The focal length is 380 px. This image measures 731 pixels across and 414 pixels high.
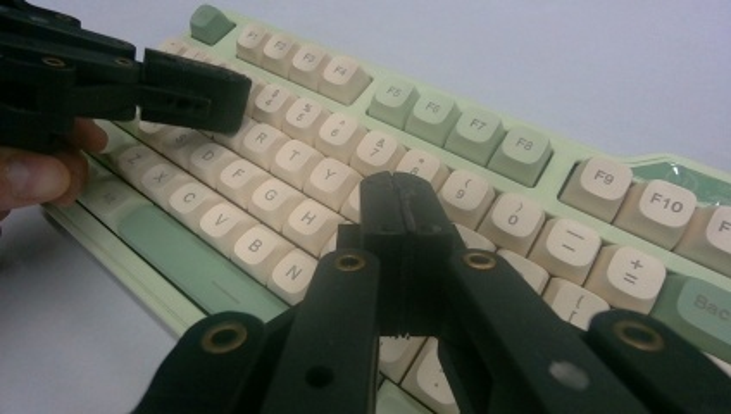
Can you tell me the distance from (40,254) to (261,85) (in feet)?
0.429

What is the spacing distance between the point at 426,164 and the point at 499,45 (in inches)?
5.32

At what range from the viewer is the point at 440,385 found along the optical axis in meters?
0.105

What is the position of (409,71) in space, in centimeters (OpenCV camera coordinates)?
(2.7, -8.1, 22.4)

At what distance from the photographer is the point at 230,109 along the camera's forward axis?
152mm

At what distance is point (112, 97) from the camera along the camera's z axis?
12.4 centimetres

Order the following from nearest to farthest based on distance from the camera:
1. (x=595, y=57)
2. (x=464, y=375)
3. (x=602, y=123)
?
(x=464, y=375) → (x=602, y=123) → (x=595, y=57)

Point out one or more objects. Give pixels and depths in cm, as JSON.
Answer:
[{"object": "keyboard", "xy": [481, 156], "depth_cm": 14.3}]

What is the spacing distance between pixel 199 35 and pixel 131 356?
6.47 inches

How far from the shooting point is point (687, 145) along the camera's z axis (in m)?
0.177

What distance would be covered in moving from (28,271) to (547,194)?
0.741ft

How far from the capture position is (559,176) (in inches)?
5.46

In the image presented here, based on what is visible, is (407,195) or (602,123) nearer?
(407,195)

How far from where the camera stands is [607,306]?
0.111 metres

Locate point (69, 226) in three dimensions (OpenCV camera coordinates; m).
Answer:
(-0.125, 0.009, 0.158)

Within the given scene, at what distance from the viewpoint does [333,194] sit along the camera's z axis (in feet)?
0.467

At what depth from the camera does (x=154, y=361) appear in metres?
0.145

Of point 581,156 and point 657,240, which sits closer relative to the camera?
point 657,240
